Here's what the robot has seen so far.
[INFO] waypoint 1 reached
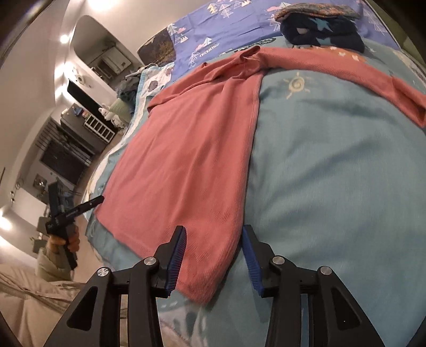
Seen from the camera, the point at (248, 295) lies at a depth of 9.5cm.
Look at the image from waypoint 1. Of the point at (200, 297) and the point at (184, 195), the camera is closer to the point at (200, 297).
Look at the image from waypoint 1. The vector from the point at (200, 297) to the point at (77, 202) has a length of 453.8cm.
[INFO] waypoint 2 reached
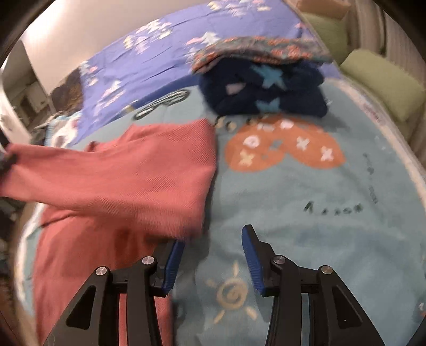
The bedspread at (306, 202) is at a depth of 12.7cm.
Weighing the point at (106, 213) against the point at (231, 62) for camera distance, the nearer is the point at (106, 213).
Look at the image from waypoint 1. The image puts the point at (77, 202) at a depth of 308.3cm.
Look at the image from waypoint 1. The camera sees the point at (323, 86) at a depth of 13.8cm.
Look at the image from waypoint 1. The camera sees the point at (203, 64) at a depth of 41.4cm.
